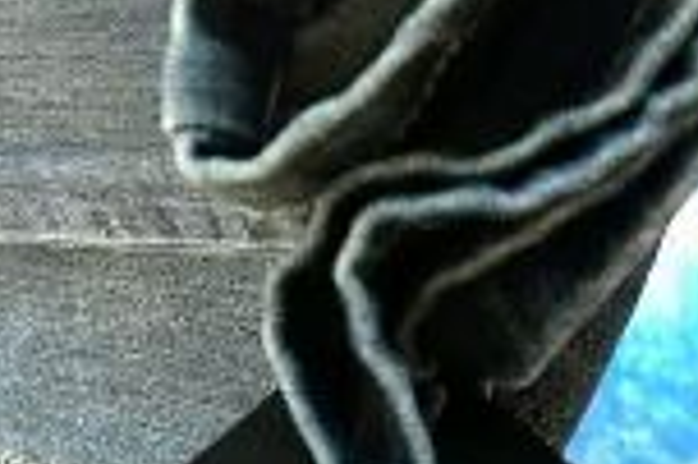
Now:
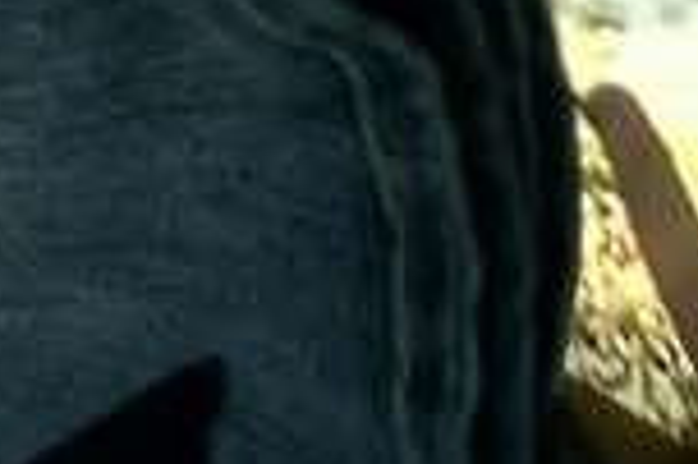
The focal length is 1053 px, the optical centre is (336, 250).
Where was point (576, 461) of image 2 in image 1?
on the gripper
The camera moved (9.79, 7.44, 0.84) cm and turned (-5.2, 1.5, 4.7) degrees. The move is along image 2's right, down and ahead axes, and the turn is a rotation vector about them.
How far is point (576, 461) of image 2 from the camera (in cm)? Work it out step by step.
In image 1: it moves with the camera, so can't triangulate
Estimated depth ≈ 14.1 cm
